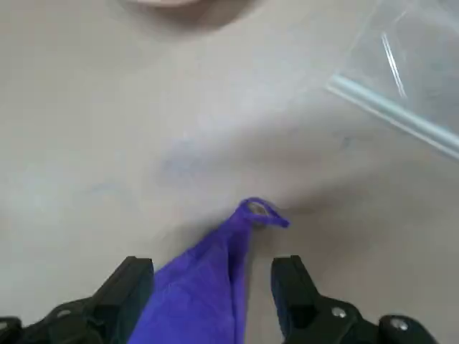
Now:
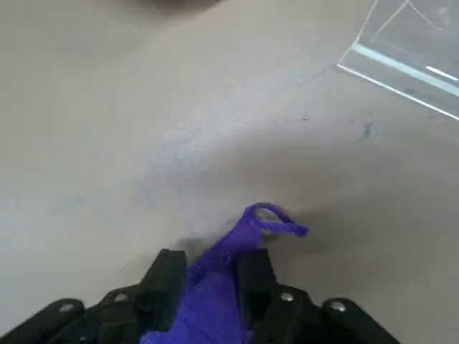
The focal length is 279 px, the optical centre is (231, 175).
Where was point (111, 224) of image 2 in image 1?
[128, 207]
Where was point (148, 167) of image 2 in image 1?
[161, 162]
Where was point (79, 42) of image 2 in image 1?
[106, 52]
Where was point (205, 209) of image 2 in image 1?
[206, 199]
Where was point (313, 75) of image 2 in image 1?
[302, 94]
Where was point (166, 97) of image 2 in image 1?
[178, 104]
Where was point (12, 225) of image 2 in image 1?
[46, 202]
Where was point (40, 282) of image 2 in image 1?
[68, 250]
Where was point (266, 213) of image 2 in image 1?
[256, 205]
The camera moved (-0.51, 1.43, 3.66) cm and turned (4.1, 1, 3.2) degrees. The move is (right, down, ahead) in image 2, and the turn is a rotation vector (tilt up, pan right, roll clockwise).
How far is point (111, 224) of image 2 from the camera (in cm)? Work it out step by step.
In image 1: (128, 207)
Lens distortion: small
With the camera's turn undone = (128, 207) rotated by (-4.1, -1, -3.2) degrees = (124, 234)
Shift in x = 124 - 111 = 13 px
Pixels from centre = 124 - 231 = -107 px
Depth = (focal length × move right - pixels from centre × move ahead) / shift = (279 × (-0.51) - (-107) × 3.66) / 13 = (-142.29 - (-391.62)) / 13 = 249.33 / 13 = 19.2 cm
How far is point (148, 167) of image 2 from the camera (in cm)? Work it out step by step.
In image 1: (161, 162)
Lens distortion: small
With the camera's turn undone = (161, 162) rotated by (-4.1, -1, -3.2) degrees = (156, 186)
Shift in y = 186 - 167 = 19 px
Pixels from centre = 186 - 175 = 11 px
Depth = (focal length × move down - pixels from centre × move ahead) / shift = (279 × 1.43 - 11 × 3.66) / 19 = (398.97 - 40.26) / 19 = 358.71 / 19 = 18.9 cm
